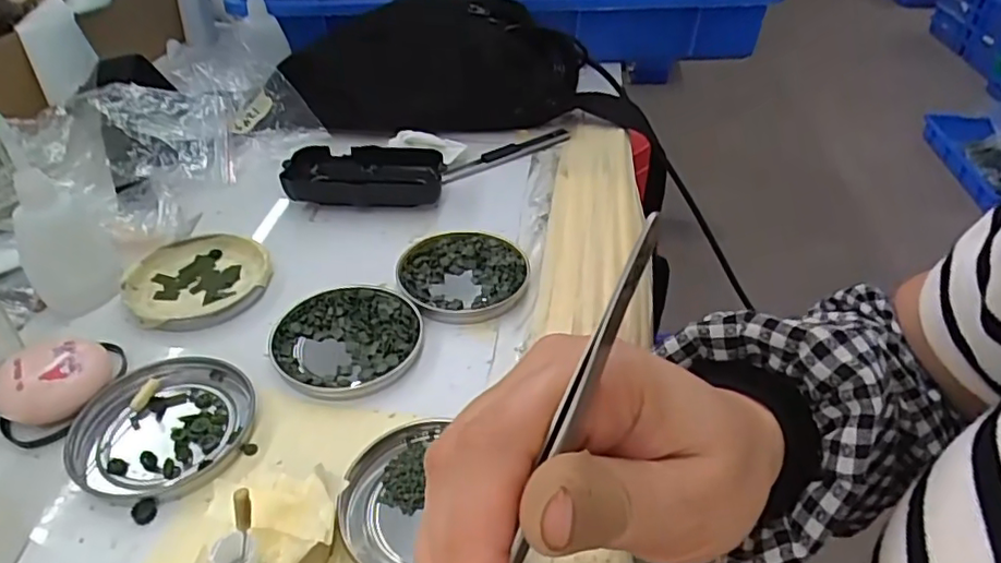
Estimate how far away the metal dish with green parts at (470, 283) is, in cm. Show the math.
Edge pixels: (396, 277), (528, 277)
True size ≈ 8.0 cm
Size in pixels = 528 - 396 = 132 px
Focal length ≈ 650 px
Depth = focal length × true size / size in pixels = 650 × 8.0 / 132 = 39.4 cm
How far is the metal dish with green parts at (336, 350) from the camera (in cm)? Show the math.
Edge pixels: (268, 342), (423, 342)
True size ≈ 8.4 cm
Size in pixels = 423 - 268 = 155 px
Depth = focal length × true size / size in pixels = 650 × 8.4 / 155 = 35.2 cm
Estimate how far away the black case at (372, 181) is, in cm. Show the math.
Edge pixels: (279, 174), (442, 177)
True size ≈ 11.7 cm
Size in pixels = √((442 - 279)² + (177 - 174)²) = 163 px
Depth = focal length × true size / size in pixels = 650 × 11.7 / 163 = 46.7 cm
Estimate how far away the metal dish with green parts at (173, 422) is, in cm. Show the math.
Edge pixels: (67, 474), (253, 387)
True size ≈ 9.7 cm
Size in pixels = √((253 - 67)² + (474 - 387)²) = 205 px
Depth = focal length × true size / size in pixels = 650 × 9.7 / 205 = 30.8 cm
